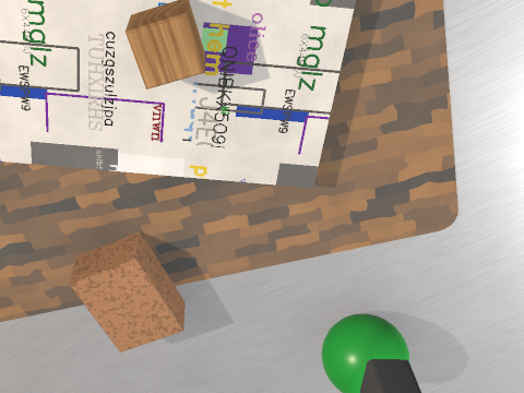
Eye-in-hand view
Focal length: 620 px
TCP to the book at (181, 127) along tool axis - 27.8 centimeters
the box at (129, 293) fingertip range - 33.0 centimeters
the block at (166, 44) lateral offset from jaws - left: 0.9 centimeters
